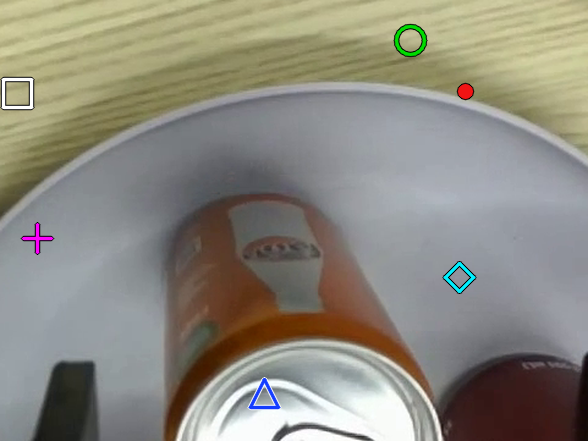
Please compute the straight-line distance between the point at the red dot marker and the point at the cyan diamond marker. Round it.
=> 2 in
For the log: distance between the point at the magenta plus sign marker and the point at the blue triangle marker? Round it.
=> 4 in
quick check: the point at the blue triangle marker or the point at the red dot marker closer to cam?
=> the point at the blue triangle marker
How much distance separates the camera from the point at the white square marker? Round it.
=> 10 in
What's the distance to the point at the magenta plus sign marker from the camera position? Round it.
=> 10 in
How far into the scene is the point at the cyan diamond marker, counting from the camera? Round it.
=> 11 in
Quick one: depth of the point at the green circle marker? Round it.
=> 10 in
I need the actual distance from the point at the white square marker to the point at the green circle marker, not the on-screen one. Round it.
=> 4 in
